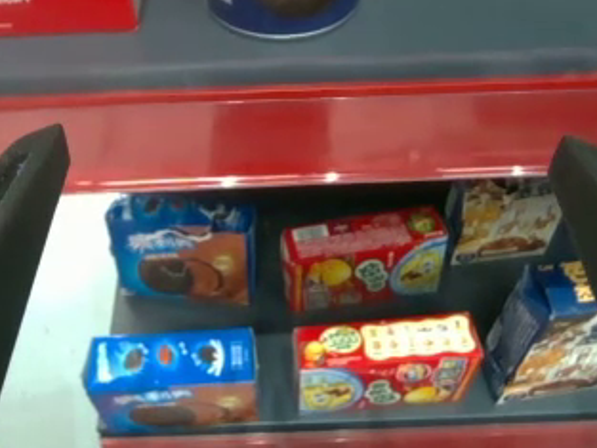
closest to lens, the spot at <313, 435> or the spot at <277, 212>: spot at <313, 435>
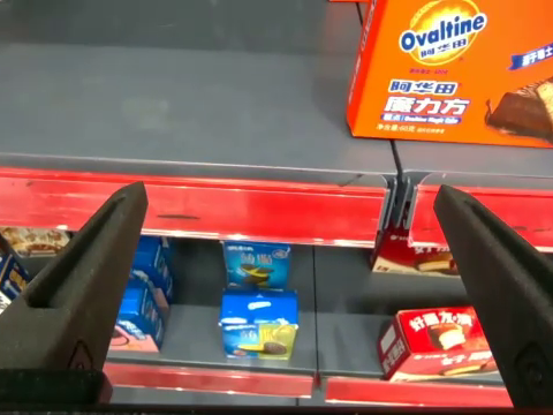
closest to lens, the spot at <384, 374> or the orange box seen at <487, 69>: orange box seen at <487, 69>
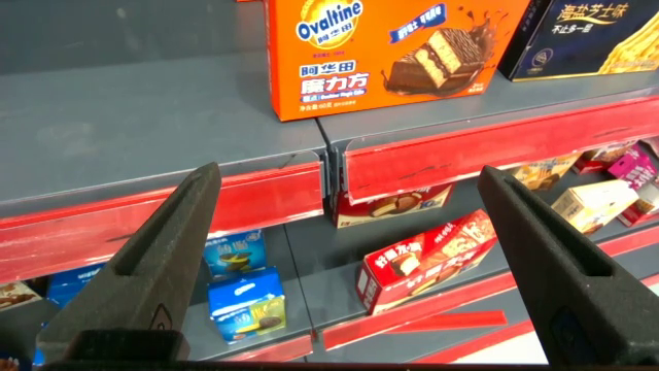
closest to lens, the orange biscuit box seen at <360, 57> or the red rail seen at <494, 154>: orange biscuit box
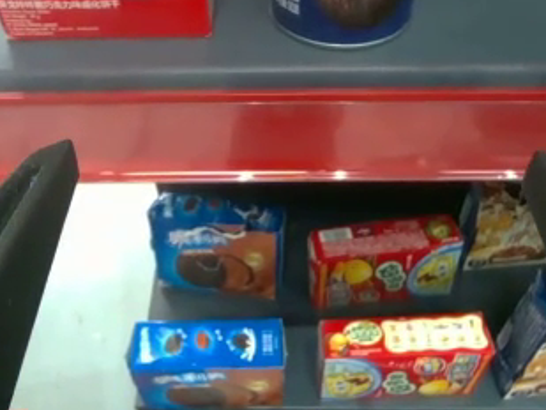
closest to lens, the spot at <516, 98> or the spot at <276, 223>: spot at <516, 98>
